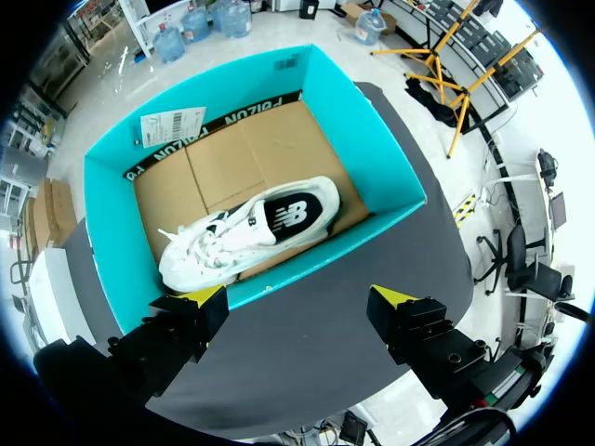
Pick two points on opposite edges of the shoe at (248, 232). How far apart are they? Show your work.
Real size ≈ 7.4 cm
Edge pixels: (238, 205), (260, 262)
Size in pixels = √((260 − 238)² + (262 − 205)²) = 61 px
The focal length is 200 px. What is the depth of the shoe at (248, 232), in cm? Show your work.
Distance from the camera = focal length × real size ÷ size in pixels = 200 × 7.4 ÷ 61 = 24.3 cm
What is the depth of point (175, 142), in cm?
28.8
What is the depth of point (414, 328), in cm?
6.4
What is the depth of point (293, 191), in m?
0.237
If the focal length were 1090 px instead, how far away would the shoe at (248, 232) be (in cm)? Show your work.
Distance from the camera = focal length × real size ÷ size in pixels = 1090 × 7.4 ÷ 61 = 132.2 cm
